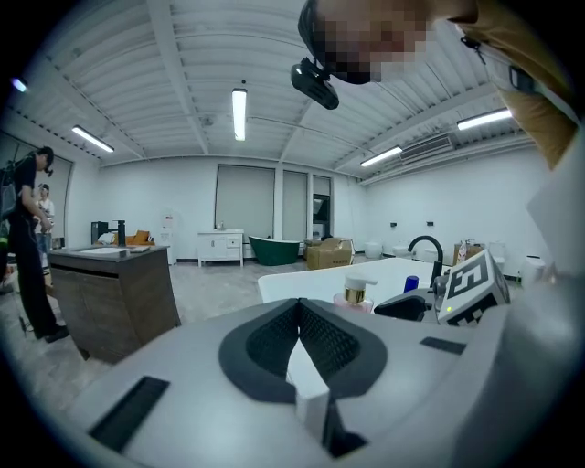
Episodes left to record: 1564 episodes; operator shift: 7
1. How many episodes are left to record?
There are 1564 episodes left to record.
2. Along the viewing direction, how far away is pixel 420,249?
8.9 ft
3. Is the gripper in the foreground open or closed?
The gripper appears to be closed, with the tips of its jaws together.
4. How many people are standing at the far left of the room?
Two people
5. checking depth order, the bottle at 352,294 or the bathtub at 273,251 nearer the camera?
The bottle
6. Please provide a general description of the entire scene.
The photo shows a spacious room with white walls and a white ceiling fitted with bright lights, viewed through a wide-angle lens. Bathroom-style furnishings are arranged around the room, including a dark wooden vanity, a white cabinet and a green bathtub. A person wearing head-mounted equipment leans in at the upper right.
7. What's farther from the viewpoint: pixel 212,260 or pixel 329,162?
Pixel 329,162
